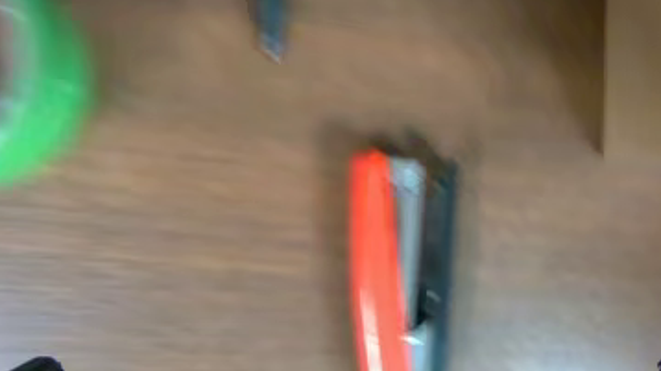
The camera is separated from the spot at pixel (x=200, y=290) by 24.0 cm.
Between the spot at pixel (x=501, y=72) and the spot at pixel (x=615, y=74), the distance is 5.0 cm.
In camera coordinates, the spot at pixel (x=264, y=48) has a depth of 23.6 cm.
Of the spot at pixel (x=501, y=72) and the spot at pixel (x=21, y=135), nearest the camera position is the spot at pixel (x=21, y=135).
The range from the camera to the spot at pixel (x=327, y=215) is 24.3 cm.
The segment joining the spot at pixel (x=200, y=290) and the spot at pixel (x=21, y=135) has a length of 8.8 cm.
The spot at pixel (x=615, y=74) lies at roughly 24.6 cm from the camera.
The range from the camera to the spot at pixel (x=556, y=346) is 25.7 cm.
